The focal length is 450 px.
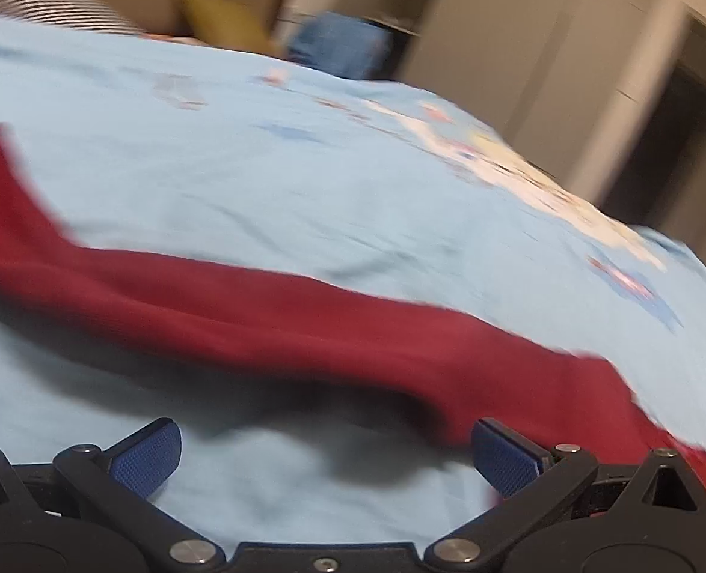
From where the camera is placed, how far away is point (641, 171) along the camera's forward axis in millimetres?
3451

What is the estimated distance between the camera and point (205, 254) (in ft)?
0.83

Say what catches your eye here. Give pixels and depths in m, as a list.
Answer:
- striped cushion [62, 8]: 0.817 m

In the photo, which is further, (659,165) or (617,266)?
(659,165)

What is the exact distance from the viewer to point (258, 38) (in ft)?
4.91

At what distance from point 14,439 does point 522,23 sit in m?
2.99

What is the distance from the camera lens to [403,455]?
191 millimetres

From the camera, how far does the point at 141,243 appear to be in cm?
23.3

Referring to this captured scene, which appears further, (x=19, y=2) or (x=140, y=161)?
(x=19, y=2)

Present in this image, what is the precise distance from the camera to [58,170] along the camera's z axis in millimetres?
252

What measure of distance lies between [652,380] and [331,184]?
1.283 feet

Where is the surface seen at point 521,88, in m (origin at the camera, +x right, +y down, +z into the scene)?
(1.031, -1.220, 2.441)

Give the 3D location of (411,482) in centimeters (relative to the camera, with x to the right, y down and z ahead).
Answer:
(2.6, 8.4, 18.2)

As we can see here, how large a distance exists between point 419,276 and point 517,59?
8.673ft

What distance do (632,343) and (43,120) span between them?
62.5 cm

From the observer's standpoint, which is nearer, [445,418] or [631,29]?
[445,418]

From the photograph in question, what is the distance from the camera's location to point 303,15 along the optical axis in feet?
7.54

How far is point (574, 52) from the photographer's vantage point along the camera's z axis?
2.23 metres
